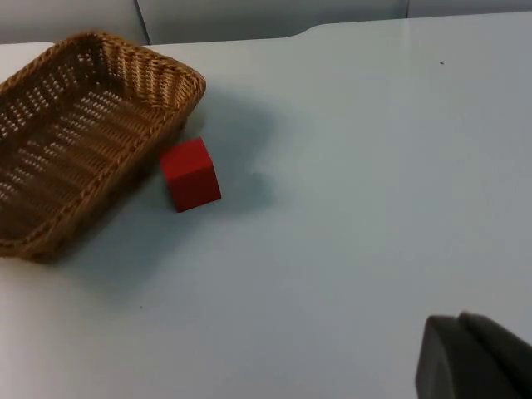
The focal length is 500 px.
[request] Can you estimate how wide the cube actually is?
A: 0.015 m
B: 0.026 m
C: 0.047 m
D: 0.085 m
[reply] C: 0.047 m
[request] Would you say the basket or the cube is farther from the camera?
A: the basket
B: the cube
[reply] A: the basket
